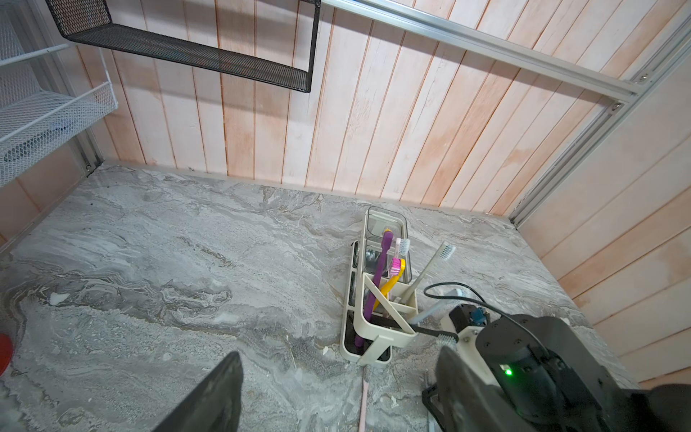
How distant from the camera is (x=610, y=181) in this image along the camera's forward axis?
23.14 inches

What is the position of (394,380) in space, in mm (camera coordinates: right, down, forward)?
(83, 225, 365)

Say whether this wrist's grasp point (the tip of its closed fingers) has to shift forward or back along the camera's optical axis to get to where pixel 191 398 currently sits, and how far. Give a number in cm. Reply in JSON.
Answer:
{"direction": "back", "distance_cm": 2.5}

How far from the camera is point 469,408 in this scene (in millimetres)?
70

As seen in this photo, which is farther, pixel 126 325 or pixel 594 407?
pixel 126 325

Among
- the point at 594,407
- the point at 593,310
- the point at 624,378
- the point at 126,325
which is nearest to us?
the point at 594,407

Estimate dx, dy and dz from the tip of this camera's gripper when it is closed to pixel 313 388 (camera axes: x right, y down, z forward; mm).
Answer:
(-36, 166, 238)

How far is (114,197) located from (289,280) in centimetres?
38.3

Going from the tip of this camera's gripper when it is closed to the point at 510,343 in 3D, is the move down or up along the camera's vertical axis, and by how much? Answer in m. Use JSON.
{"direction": "down", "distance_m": 0.047}

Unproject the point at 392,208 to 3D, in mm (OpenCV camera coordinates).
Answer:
(143, -31, 649)

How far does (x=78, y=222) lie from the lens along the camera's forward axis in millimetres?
422

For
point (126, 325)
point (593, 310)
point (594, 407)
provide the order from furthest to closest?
point (593, 310), point (126, 325), point (594, 407)

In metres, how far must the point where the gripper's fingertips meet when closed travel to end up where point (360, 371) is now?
0.313

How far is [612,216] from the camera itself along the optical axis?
580 mm

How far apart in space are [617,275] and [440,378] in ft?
2.539

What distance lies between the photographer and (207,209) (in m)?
0.508

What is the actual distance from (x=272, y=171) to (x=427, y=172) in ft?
1.372

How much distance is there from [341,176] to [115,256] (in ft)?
1.585

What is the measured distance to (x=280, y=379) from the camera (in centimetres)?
33.3

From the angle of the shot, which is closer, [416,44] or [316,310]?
[316,310]

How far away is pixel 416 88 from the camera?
1.744 ft

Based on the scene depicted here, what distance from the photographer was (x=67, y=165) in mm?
477

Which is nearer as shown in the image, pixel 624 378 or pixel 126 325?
pixel 126 325

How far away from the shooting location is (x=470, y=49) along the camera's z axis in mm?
458

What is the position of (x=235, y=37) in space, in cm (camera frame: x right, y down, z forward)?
(-19.4, -32.1, 45.2)

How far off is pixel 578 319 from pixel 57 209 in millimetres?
1067

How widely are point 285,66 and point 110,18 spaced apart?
278 millimetres
